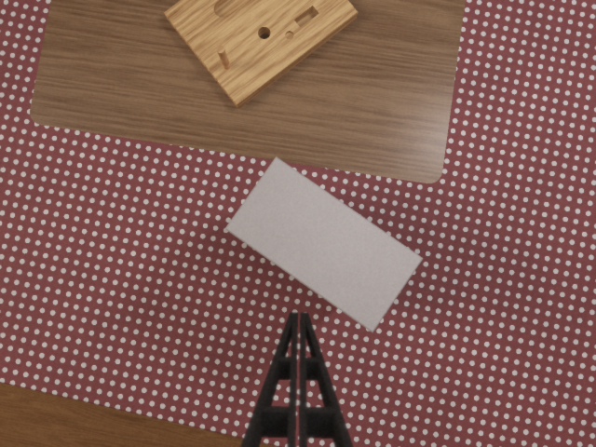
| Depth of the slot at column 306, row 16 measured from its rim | 9 mm |
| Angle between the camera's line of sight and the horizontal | 87° |
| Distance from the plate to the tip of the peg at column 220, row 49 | 31 mm |
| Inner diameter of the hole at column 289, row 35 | 8 mm |
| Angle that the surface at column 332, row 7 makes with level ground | 0° |
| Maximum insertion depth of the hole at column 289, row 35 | 3 mm |
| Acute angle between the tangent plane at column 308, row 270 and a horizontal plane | 0° |
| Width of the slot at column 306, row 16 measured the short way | 9 mm |
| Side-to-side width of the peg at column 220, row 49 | 7 mm |
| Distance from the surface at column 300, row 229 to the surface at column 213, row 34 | 230 mm |
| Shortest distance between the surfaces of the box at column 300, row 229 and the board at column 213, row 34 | 84 mm |
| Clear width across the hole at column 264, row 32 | 11 mm |
